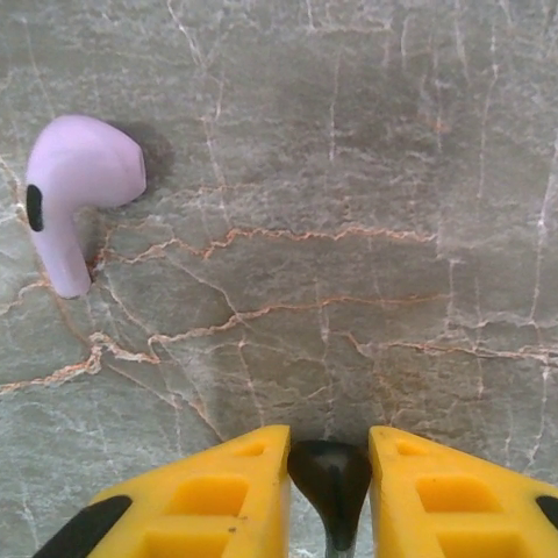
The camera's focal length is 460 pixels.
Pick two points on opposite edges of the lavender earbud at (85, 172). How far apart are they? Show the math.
Physical size ≈ 2.5 cm
Edges: (39, 254), (112, 126)
Size in the image = √((112 - 39)² + (254 - 126)²) = 147 px
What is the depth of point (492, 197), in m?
0.077
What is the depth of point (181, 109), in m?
0.076
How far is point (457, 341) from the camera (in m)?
0.085
